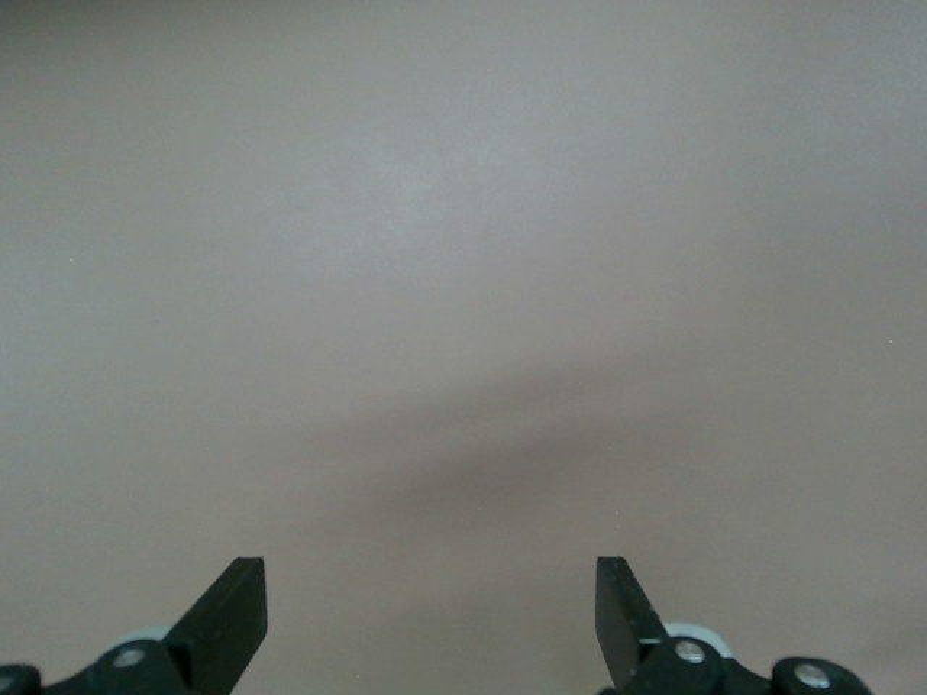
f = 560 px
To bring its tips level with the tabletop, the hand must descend 410 mm.
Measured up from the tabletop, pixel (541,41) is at 0 mm.
